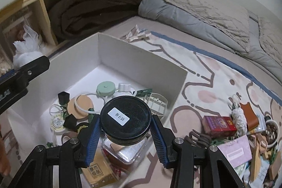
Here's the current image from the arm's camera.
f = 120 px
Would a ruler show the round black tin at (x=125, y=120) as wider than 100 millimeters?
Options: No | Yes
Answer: No
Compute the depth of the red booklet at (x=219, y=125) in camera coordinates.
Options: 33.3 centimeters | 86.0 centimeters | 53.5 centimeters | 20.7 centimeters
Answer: 20.7 centimeters
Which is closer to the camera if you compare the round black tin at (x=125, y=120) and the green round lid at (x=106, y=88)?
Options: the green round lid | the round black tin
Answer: the round black tin
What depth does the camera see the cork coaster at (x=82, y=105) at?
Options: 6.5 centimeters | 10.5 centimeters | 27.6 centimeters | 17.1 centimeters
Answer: 27.6 centimeters
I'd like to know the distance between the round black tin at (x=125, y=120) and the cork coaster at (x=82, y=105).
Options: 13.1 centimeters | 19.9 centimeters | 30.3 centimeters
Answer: 19.9 centimeters
